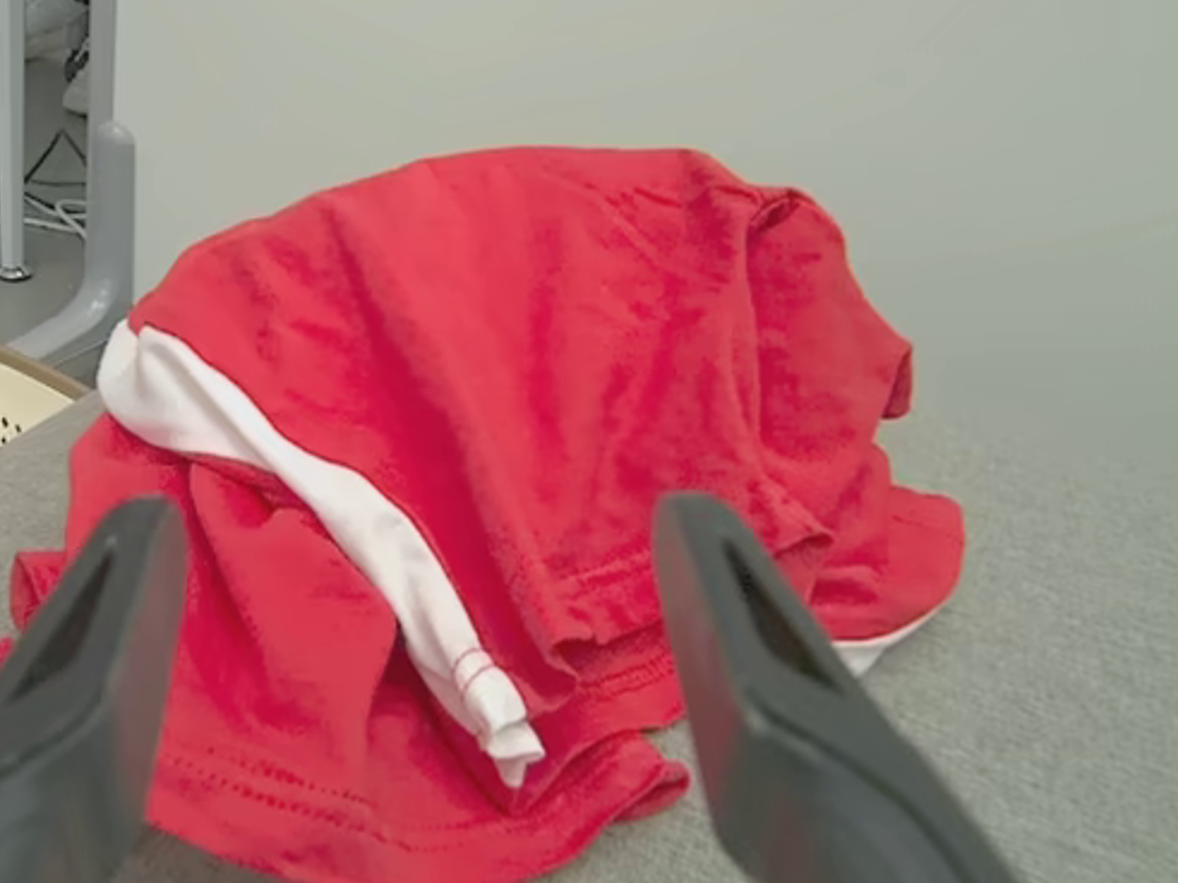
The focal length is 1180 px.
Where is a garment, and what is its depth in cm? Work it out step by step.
Position in the image: (495, 320)
Edges: (277, 211), (682, 792)
Size in the image = sqrt((682 - 277)^2 + (792 - 211)^2) = 708 px
Real size ≈ 17.2 cm
Distance from the camera = focal length * real size / size in the image = 1180 * 17.2 / 708 = 28.7 cm
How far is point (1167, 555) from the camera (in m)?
0.373
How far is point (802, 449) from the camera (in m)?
0.308
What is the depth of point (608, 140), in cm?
82.2
